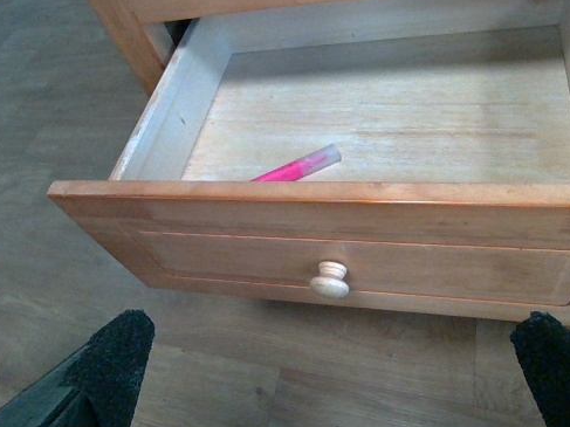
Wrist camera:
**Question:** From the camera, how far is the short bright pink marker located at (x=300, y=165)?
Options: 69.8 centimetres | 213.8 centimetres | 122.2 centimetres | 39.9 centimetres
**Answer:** 39.9 centimetres

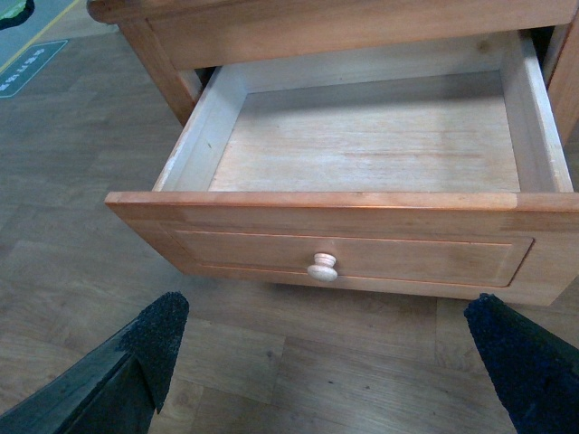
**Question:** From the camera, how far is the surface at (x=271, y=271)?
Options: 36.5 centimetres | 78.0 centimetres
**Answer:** 36.5 centimetres

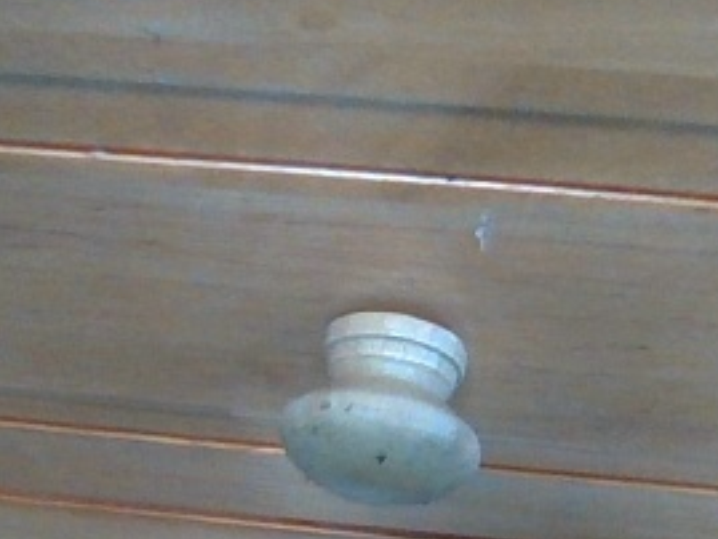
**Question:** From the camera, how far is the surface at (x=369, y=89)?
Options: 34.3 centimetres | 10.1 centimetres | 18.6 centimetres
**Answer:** 10.1 centimetres

